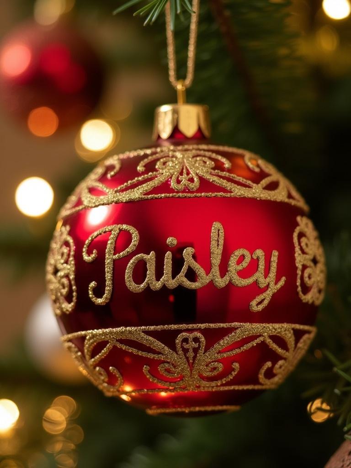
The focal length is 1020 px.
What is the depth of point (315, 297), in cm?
28.8
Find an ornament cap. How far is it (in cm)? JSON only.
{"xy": [182, 121], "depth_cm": 30.8}
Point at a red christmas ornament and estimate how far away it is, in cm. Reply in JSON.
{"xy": [184, 273], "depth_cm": 26.8}
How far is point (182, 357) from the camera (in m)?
0.273
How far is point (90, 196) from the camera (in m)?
0.288
